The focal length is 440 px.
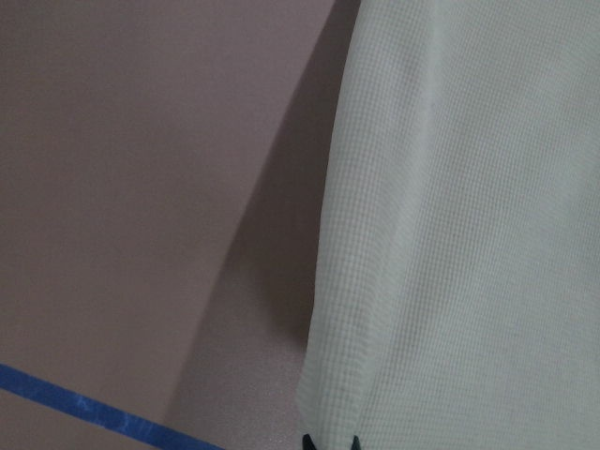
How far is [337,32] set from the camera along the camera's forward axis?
210 millimetres

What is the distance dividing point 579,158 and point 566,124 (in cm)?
2.0

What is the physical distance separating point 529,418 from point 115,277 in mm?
214

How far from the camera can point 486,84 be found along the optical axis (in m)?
0.22

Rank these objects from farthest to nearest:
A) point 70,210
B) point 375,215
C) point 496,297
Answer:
1. point 496,297
2. point 70,210
3. point 375,215

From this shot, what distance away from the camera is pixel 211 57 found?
0.20 meters

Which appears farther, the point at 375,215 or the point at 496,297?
the point at 496,297

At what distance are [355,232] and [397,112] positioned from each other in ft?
0.19

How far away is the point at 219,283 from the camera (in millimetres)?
203

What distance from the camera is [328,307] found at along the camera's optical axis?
158 millimetres

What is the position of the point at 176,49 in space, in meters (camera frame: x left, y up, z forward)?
(0.056, 0.081, 0.197)

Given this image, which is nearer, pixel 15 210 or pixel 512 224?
pixel 15 210

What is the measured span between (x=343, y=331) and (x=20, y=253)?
0.469 feet

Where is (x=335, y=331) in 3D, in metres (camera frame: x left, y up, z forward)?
(-0.012, -0.037, 0.155)

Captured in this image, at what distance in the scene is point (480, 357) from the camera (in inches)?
8.42

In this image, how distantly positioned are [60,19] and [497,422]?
27.7cm

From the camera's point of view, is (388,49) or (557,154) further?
(557,154)

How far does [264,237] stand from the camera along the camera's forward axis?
206 mm

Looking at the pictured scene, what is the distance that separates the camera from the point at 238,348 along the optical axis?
20.5 centimetres

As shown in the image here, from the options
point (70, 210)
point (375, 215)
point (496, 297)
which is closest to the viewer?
point (375, 215)

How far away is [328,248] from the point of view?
0.17m

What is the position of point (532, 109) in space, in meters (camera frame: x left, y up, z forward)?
(-0.119, 0.061, 0.223)

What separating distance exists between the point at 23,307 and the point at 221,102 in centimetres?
12.6
